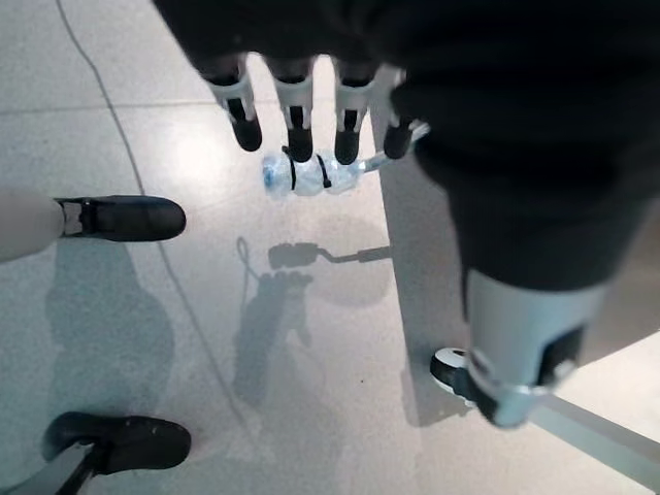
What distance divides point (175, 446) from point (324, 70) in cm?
67.2

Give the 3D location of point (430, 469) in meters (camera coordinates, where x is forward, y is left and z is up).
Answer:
(0.672, -0.194, -0.421)

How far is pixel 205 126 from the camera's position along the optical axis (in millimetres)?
521

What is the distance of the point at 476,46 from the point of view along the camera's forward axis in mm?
65

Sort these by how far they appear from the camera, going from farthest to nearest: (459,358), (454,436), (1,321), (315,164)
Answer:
(454,436) → (459,358) → (1,321) → (315,164)

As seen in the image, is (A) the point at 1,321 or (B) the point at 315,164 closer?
(B) the point at 315,164

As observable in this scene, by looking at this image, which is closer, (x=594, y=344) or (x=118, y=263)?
(x=118, y=263)

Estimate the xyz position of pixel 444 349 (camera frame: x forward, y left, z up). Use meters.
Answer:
(0.657, -0.219, -0.167)

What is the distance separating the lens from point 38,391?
46.1 centimetres

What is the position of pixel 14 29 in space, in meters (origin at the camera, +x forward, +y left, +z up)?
(0.453, 0.469, 0.347)

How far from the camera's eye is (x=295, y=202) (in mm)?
563

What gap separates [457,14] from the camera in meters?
0.06

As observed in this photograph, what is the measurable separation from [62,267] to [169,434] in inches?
11.63

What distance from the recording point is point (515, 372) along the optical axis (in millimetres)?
127

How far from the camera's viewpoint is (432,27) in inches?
2.44

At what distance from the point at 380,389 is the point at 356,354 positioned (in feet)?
0.29

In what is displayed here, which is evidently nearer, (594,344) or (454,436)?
(454,436)

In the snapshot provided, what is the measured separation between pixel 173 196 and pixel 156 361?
259 mm

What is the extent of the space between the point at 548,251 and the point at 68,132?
619 mm

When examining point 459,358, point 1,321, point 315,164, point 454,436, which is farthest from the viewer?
point 454,436

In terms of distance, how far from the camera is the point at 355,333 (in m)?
0.61

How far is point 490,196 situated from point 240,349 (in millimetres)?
526

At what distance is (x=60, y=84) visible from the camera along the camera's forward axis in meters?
0.47
